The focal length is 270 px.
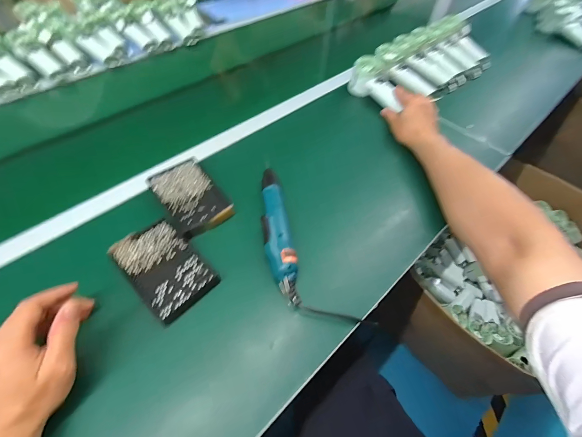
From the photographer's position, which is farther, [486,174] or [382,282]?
[382,282]

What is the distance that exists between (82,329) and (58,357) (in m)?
0.07

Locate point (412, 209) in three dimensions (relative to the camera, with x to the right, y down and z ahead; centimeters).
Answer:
(20.6, -1.5, 45.4)

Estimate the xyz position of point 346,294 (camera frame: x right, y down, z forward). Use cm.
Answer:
(11.1, 15.0, 53.2)

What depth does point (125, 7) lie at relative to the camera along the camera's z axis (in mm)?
776

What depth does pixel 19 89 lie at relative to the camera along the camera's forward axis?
0.61m

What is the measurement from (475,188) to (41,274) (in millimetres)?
635

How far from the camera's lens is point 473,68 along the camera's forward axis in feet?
2.33

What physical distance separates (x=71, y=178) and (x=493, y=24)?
5.560 feet

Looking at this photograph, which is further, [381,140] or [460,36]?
[460,36]

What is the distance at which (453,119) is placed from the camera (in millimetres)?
845

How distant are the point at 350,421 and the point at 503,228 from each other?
414 millimetres

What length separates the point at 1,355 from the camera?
245 millimetres

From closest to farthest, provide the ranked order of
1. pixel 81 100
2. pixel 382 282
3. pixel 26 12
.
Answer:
pixel 382 282 → pixel 81 100 → pixel 26 12

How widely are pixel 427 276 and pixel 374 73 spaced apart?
22.93 inches

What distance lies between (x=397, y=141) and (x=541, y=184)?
0.85 metres

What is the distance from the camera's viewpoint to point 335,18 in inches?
45.33

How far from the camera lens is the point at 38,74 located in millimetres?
662

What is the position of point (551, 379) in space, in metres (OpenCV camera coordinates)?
(0.222, 0.138, 0.229)

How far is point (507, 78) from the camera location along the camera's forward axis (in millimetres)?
1022

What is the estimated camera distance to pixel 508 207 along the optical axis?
34.3cm

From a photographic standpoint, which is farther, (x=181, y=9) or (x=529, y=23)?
(x=529, y=23)

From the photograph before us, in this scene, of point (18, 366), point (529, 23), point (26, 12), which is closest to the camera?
point (18, 366)
